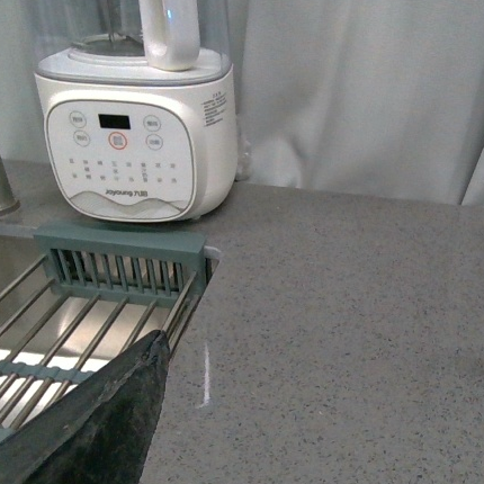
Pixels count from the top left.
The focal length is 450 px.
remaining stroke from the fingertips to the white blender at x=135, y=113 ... 37.9 cm.
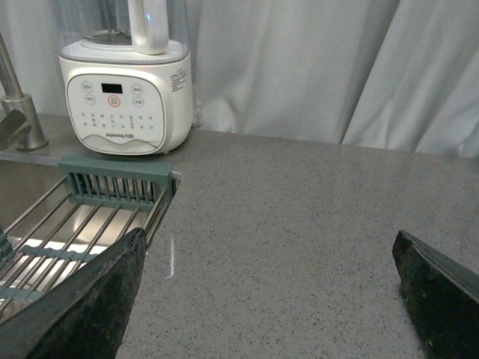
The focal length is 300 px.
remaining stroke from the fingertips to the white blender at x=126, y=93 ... 38.2 cm.
